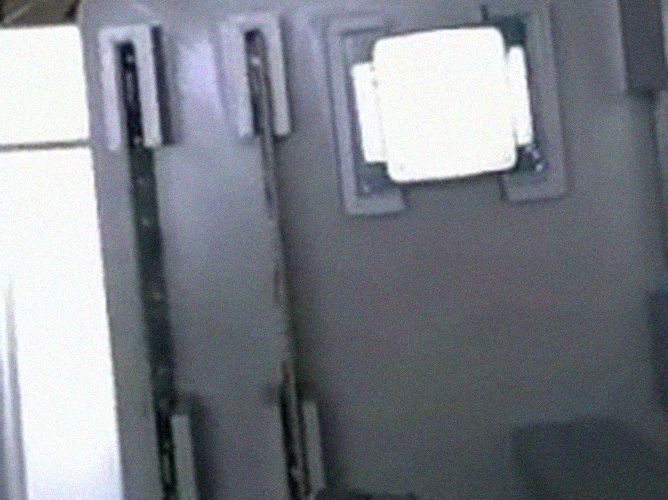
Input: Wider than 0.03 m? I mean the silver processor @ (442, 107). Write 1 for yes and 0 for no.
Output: 1
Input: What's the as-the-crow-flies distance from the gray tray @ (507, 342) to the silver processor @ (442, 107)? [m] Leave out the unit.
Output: 0.075
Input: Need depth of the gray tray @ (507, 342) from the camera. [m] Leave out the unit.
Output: 0.345
